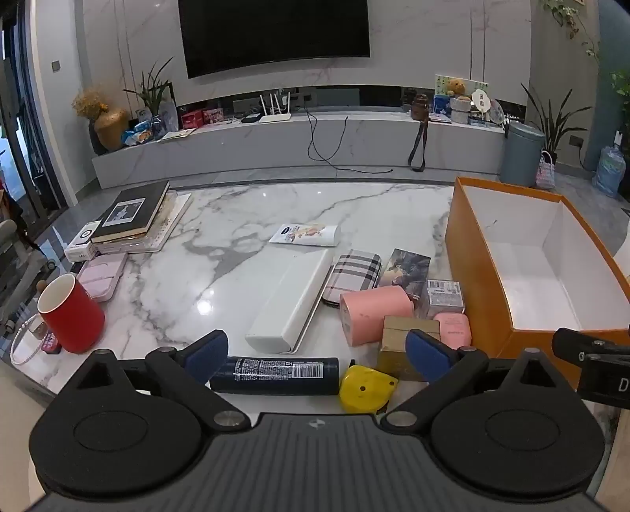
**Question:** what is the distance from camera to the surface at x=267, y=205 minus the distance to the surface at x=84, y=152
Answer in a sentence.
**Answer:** Depth difference is -126.8 centimeters.

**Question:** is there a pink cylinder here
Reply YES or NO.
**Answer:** YES

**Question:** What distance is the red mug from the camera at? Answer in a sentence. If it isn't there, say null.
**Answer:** That's 28.9 centimeters.

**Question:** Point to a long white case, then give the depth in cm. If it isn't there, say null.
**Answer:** x=291, y=299, 33.6 centimeters

